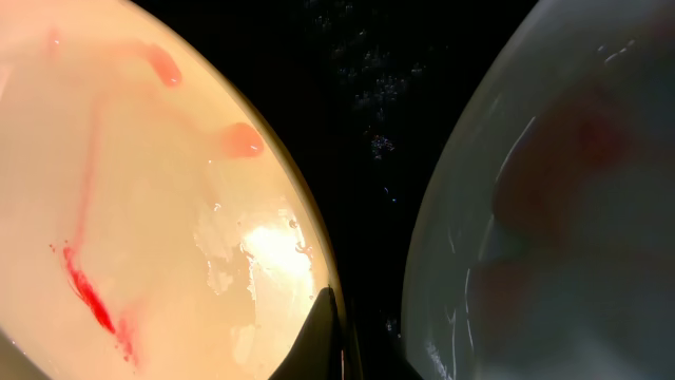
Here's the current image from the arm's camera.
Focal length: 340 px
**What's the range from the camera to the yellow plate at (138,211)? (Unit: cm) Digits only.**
12.5

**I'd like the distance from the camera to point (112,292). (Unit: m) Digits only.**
0.141

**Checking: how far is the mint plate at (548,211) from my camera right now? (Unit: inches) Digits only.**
3.4

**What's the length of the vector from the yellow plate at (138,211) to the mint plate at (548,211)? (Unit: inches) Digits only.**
5.2

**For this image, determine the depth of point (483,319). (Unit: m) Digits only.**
0.094

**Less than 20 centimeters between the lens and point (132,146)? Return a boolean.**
True

